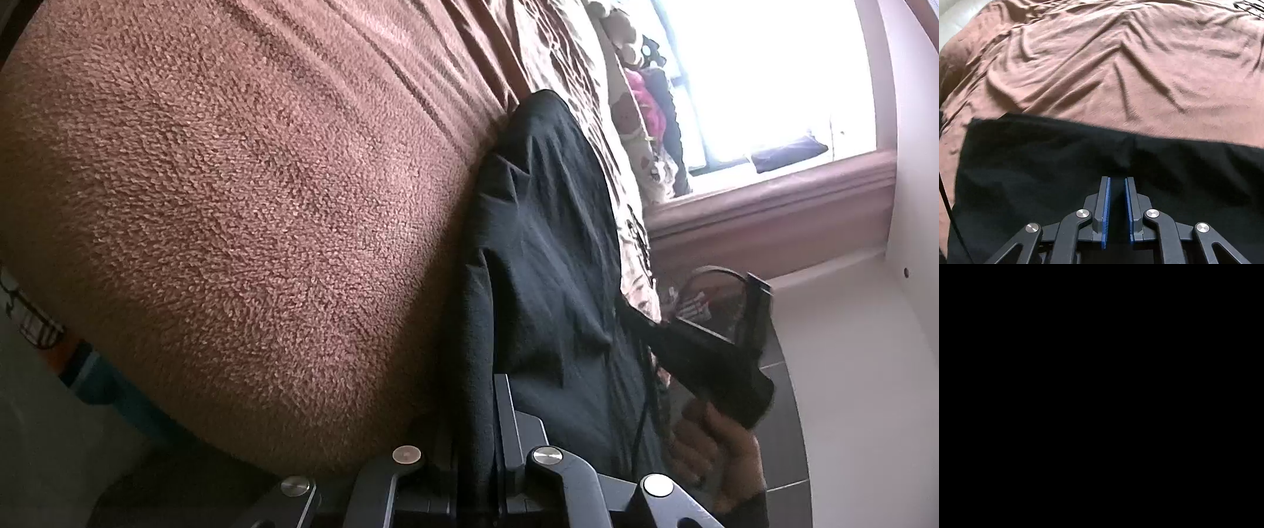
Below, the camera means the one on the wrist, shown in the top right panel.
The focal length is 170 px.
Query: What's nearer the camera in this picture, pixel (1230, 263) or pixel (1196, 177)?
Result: Pixel (1230, 263).
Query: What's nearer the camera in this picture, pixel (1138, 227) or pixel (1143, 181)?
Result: Pixel (1138, 227).
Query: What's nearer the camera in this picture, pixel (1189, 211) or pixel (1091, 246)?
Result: Pixel (1091, 246).
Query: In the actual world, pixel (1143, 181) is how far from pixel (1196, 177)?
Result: 4.7 centimetres.
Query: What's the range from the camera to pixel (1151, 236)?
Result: 6.1 centimetres.
